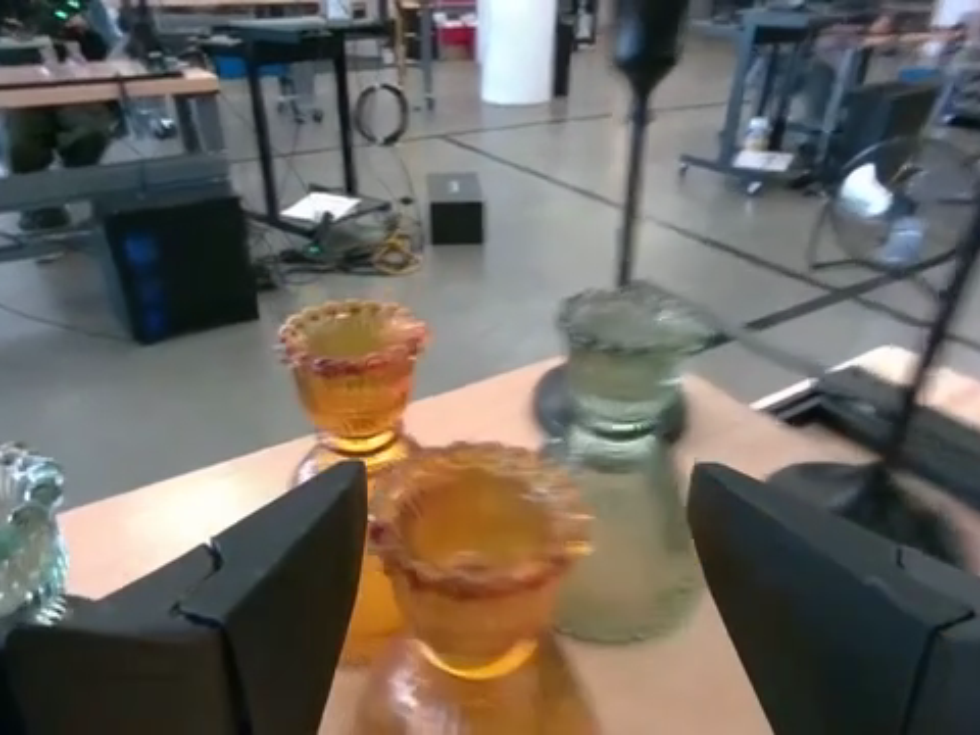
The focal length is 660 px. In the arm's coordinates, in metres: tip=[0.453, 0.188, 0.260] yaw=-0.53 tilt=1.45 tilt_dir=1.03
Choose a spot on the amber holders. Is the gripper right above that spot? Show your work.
Amber holders: at (470, 550)
Going straight down, the gripper lands at: (522, 559)
Gap right in the picture ≈ -0.008 m
Gap up in the picture ≈ 0.006 m
Picture right, in the arm's axes = (cos(yaw), sin(yaw)) = (cos(-0.53), sin(-0.53)) = (0.863, -0.506)
Picture up, in the arm's axes = (-sin(yaw), cos(yaw)) = (0.506, 0.863)
Move = gap right × picture right + gap up × picture up = -0.008 × (0.863, -0.506) + 0.006 × (0.506, 0.863) = (-0.004, 0.009) m
Goal = tip + move = (0.453, 0.188) + (-0.004, 0.009) = (0.449, 0.197) m
Distance to move = √((-0.004)² + 0.009²) = 0.010 m
Lined up (within 0.02 m)? 0.010 < 0.02, so yes
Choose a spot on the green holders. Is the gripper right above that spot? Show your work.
Green holders: at (623, 480)
Going straight down, the gripper lands at: (522, 559)
Gap right in the picture ≈ 0.038 m
Gap up in the picture ≈ 0.066 m
Picture right, in the arm's axes = (cos(yaw), sin(yaw)) = (cos(-0.53), sin(-0.53)) = (0.863, -0.506)
Picture up, in the arm's axes = (-sin(yaw), cos(yaw)) = (0.506, 0.863)
Move = gap right × picture right + gap up × picture up = 0.038 × (0.863, -0.506) + 0.066 × (0.506, 0.863) = (0.066, 0.038) m
Goal = tip + move = (0.453, 0.188) + (0.066, 0.038) = (0.519, 0.226) m
Distance to move = √(0.066² + 0.038²) = 0.076 m
Lined up (within 0.02 m)? 0.076 ≥ 0.02, so no
